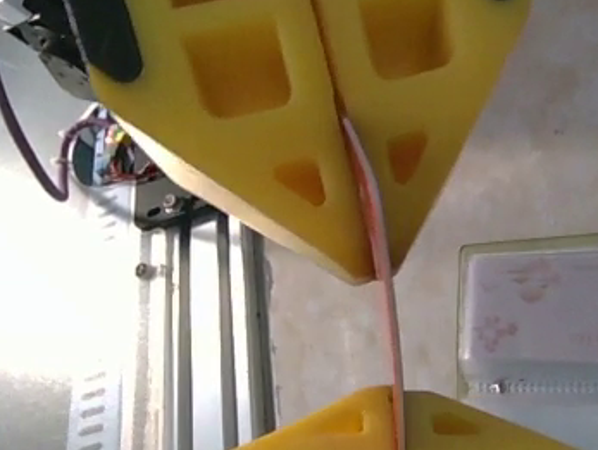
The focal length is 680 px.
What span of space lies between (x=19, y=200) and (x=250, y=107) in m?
0.532

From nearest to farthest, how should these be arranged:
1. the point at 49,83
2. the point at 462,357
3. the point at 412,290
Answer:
the point at 462,357 < the point at 412,290 < the point at 49,83

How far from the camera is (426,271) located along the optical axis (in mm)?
382

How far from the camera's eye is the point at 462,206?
388 millimetres

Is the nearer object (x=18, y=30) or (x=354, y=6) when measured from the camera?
(x=354, y=6)

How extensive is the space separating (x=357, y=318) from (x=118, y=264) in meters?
0.191

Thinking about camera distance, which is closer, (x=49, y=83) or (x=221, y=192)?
(x=221, y=192)

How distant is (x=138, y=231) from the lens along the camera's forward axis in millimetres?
499

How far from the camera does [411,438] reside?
0.254ft

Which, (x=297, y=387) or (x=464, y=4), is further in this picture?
(x=297, y=387)

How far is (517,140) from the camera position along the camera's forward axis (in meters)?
0.388

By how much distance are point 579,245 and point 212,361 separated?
0.225 metres

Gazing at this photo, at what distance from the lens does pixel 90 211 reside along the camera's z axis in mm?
531

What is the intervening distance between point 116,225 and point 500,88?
0.288 metres

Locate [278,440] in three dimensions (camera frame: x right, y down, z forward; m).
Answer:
(-0.002, 0.024, 0.079)

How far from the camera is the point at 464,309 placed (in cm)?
35.6

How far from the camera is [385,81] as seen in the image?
0.079 metres

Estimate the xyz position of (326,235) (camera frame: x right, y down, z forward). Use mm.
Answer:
(4, 1, 83)

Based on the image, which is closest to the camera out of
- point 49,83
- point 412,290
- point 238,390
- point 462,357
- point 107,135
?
point 462,357

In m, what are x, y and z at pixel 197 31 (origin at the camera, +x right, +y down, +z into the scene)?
(-0.011, -0.022, 0.077)

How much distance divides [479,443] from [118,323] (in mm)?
423

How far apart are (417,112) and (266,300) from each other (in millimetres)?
353

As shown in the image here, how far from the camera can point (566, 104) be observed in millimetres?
382
